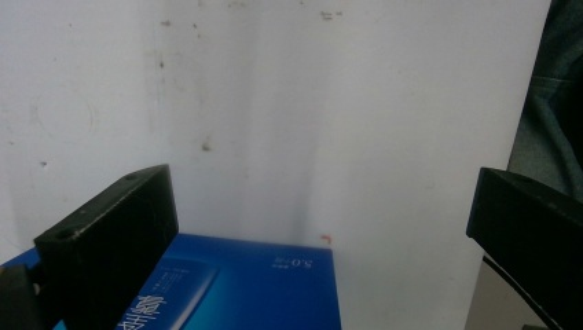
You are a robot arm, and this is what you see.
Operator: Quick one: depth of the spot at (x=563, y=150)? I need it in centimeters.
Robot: Looks like 32.3cm.
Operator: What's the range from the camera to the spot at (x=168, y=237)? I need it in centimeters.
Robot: Close to 9.2cm.
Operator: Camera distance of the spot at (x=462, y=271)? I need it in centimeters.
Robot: Depth: 27.9cm.
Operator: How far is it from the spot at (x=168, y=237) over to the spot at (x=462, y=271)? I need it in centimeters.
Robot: 28.4cm
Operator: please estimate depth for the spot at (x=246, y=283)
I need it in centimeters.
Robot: 22.0cm or so.
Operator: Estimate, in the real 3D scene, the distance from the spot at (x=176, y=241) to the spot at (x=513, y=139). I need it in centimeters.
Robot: approx 30.3cm
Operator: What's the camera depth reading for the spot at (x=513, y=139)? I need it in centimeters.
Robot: 24.6cm, roughly.
